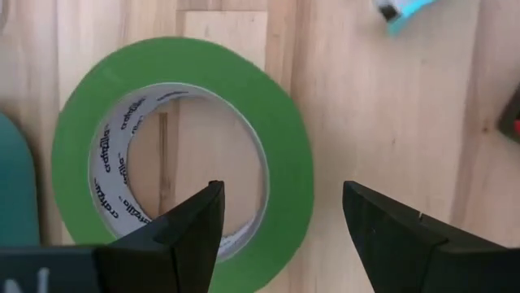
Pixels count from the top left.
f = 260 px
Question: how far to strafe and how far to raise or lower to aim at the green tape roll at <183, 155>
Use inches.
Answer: Left: 2.0 inches, then up: 0.2 inches.

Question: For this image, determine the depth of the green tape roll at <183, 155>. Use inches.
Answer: 5.4 inches.

